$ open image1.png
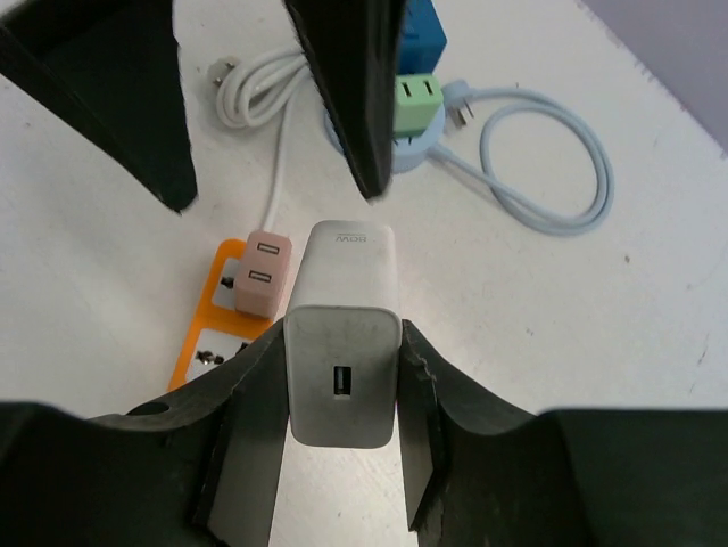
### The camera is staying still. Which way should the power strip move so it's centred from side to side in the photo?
Right

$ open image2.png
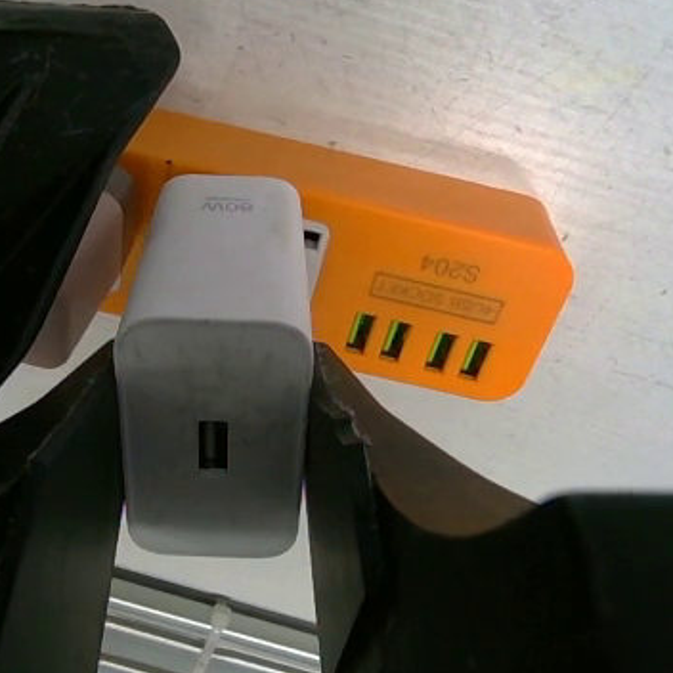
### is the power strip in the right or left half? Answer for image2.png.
Right

